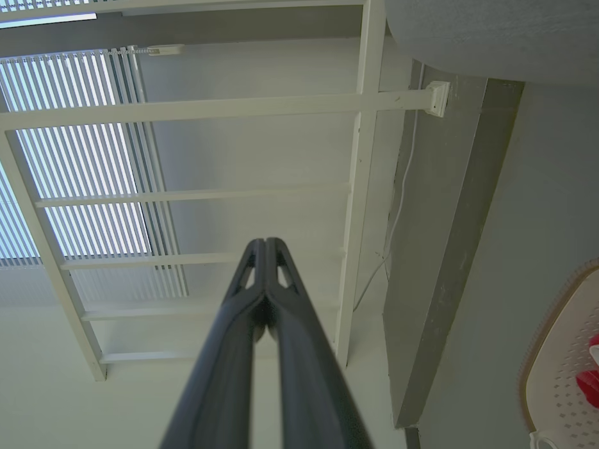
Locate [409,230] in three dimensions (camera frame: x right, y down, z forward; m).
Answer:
(0.306, 0.018, 0.937)

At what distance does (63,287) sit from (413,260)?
1048 millimetres

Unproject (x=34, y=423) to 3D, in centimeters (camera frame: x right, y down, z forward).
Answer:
(-94.7, 72.2, 98.4)

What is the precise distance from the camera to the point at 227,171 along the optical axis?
99.7cm

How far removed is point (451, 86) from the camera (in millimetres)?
699

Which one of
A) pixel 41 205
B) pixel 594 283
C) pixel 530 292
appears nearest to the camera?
pixel 594 283

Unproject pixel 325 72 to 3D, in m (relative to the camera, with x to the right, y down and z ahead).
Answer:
(0.072, -0.432, 0.906)

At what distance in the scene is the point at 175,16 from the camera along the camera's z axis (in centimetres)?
73.0

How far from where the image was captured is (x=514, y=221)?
0.66 metres

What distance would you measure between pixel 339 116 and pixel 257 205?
15.00 inches

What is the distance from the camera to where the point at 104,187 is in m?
0.89

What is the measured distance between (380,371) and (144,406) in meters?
0.84

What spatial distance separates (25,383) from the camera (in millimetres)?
1030

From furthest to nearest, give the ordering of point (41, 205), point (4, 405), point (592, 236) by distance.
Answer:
point (4, 405) → point (41, 205) → point (592, 236)

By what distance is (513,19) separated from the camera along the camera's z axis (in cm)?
21.6

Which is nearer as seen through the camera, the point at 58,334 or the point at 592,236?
the point at 592,236

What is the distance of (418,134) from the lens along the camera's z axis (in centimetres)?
85.4

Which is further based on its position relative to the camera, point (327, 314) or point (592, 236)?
point (327, 314)

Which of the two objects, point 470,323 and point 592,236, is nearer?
point 592,236

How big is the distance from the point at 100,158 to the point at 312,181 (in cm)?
65.3

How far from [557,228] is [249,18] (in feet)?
2.56

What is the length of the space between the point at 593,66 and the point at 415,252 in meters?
0.75

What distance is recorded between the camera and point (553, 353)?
17.29 inches
